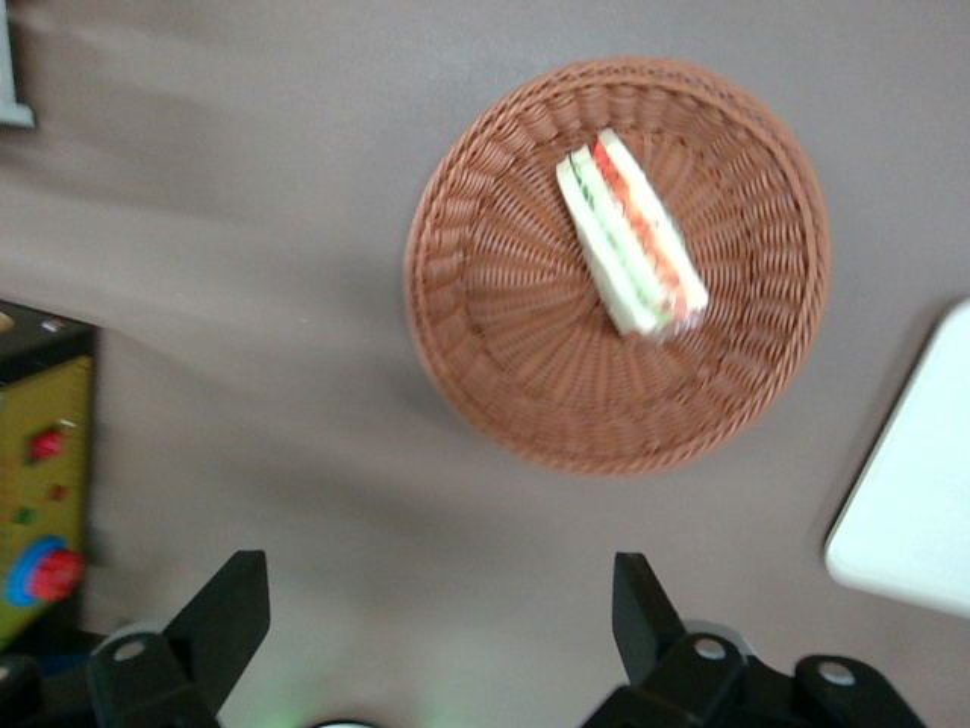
Q1. left/right distance from the fingertips to the sandwich at x=631, y=234
Measure in metres. Roughly is fine. Answer in JSON. Count right as positive.
A1. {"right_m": 0.10}

Q2. left/right distance from the fingertips to the basket at x=500, y=379
Measure in metres. Roughly is fine. Answer in JSON. Use signs: + is right.
A2. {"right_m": 0.02}

Q3. How far must I push the gripper forward so the fingertips line up with the sandwich at x=631, y=234 (metres)? Roughly is fine. Answer in JSON.
A3. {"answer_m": 0.22}

Q4. Advance the TCP 0.6 m along its approach direction: would it remain short of the basket at x=500, y=379? Answer in JSON.
A4. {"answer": false}

